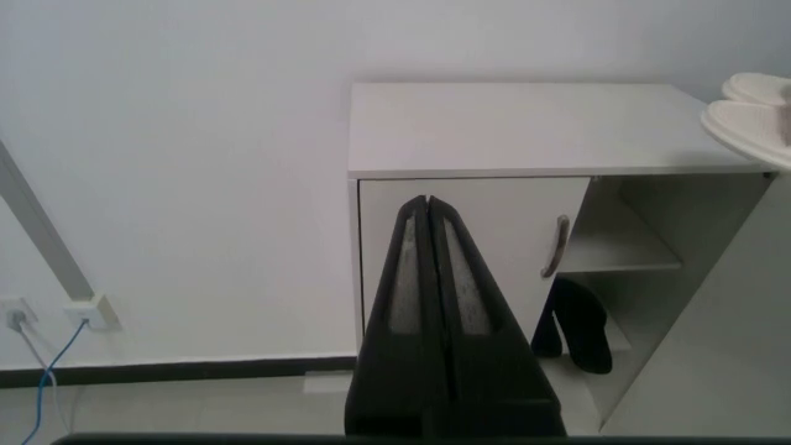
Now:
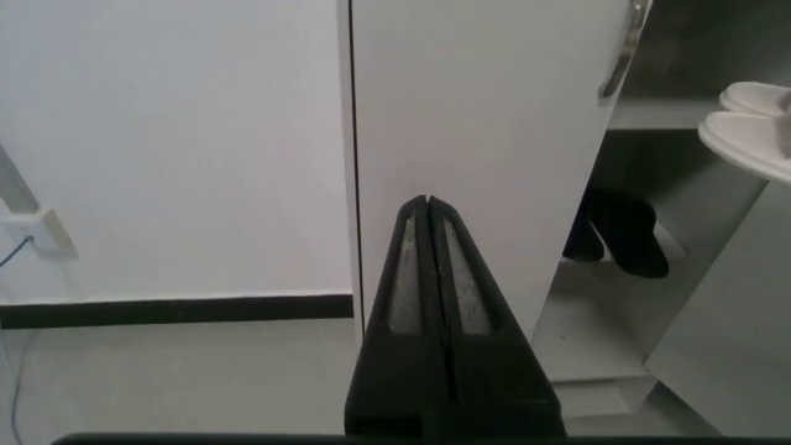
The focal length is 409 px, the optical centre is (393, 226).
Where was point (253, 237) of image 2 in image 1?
[273, 315]
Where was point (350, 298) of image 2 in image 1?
[352, 357]
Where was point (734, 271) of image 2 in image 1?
[659, 374]
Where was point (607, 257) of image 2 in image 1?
[565, 351]
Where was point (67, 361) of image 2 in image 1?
[111, 415]
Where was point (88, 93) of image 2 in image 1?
[142, 217]
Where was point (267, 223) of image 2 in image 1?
[285, 304]
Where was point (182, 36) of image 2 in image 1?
[221, 178]
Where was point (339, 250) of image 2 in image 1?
[345, 323]
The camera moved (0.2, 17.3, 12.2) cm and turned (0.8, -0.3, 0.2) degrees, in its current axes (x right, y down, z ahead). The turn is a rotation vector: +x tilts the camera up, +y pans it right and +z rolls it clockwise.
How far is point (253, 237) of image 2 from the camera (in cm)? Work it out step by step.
Match in image 1: (273, 315)
Lens distortion: small
Corrected for the turn = (273, 315) rotated by (-0.8, 0.3, -0.2) degrees = (275, 321)
Parallax in y = 321 - 237 = 84 px
Pixels from centre = 321 - 226 = 95 px
Depth = (focal length * move down - pixels from centre * move ahead) / parallax = (409 * 17.3 - 95 * 12.2) / 84 = (7075.7 - 1159) / 84 = 5916.7 / 84 = 70.4 cm
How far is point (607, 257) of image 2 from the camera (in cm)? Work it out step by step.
Match in image 1: (565, 351)
Lens distortion: small
Corrected for the turn = (565, 351) rotated by (-0.8, 0.3, -0.2) degrees = (569, 357)
Parallax in y = 357 - 257 = 100 px
Pixels from centre = 357 - 226 = 131 px
Depth = (focal length * move down - pixels from centre * move ahead) / parallax = (409 * 17.3 - 131 * 12.2) / 100 = (7075.7 - 1598.2) / 100 = 5477.5 / 100 = 54.8 cm
